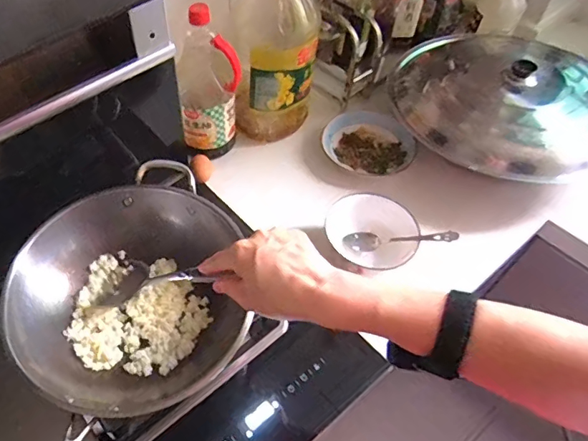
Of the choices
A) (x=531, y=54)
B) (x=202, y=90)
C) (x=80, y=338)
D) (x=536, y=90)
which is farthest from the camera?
(x=531, y=54)

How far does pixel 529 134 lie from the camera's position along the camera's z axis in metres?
0.867

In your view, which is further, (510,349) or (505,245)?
(505,245)

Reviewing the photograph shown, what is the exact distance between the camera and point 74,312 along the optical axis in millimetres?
644

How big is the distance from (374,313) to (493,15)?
37.92 inches

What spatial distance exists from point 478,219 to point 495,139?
15.7cm

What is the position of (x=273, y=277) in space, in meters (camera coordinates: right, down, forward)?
(-0.021, 0.051, 0.432)

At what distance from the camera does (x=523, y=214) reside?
90.4 centimetres

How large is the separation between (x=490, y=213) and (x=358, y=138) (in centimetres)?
26.8

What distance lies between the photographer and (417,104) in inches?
35.86

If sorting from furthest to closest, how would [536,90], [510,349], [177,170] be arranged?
[536,90], [177,170], [510,349]

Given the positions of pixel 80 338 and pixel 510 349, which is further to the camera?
pixel 80 338

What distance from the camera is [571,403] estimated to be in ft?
1.269

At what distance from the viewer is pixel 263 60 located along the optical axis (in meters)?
0.793

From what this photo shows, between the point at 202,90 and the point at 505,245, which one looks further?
the point at 505,245

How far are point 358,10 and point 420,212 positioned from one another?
0.406 meters

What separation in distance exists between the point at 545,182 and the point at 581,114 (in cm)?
16.3

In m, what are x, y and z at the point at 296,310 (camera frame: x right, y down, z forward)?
(-0.001, 0.079, 0.427)

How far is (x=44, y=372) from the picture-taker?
1.736 ft

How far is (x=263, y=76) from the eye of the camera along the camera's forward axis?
81.1cm

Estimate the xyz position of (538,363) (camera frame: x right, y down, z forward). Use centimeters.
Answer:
(17.1, 10.3, 38.4)

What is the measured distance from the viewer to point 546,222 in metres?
0.901

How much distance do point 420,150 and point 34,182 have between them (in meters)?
0.714
